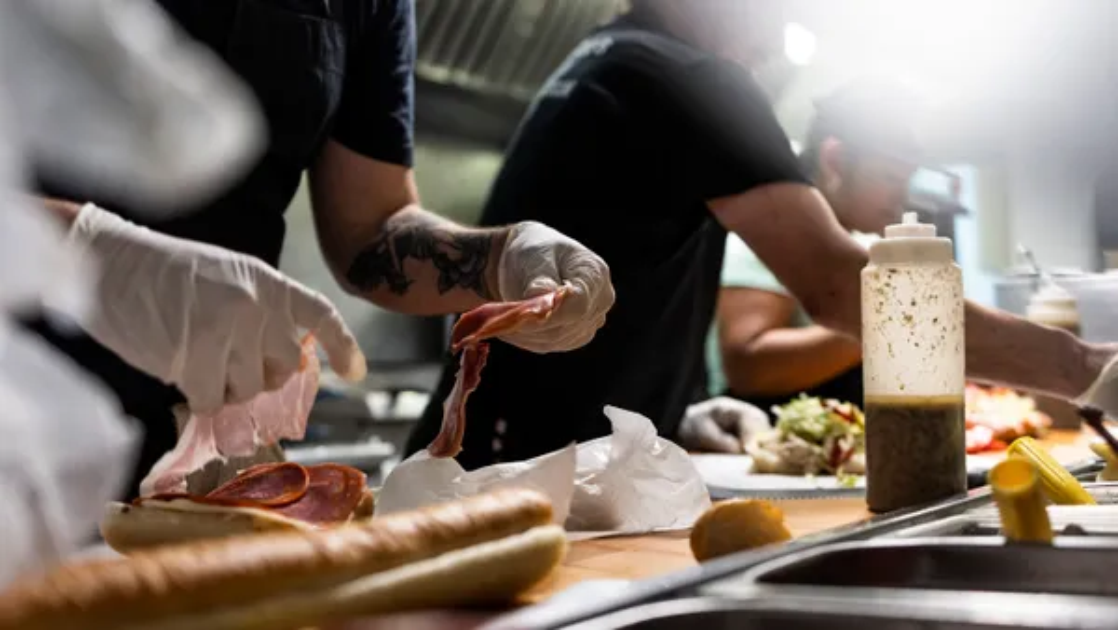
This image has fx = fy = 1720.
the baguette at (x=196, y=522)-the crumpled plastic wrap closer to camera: The baguette.
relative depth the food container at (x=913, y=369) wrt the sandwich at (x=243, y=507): 21.2 centimeters.
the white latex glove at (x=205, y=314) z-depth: 112.7 centimeters.
